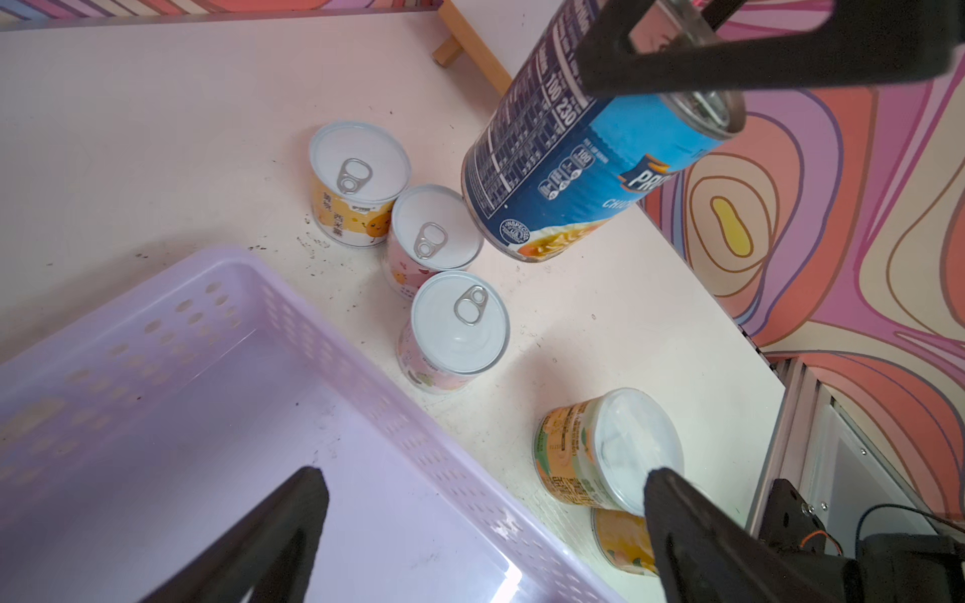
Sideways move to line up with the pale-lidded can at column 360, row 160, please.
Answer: left: 9.6 cm
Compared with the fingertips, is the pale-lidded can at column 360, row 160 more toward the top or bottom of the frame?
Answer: top
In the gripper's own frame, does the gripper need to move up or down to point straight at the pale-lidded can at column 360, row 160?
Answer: up
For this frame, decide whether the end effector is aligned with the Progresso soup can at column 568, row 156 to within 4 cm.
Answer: no
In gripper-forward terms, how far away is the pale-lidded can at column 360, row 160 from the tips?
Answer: 21.4 cm
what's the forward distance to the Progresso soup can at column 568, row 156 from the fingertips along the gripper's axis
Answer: 9.1 cm
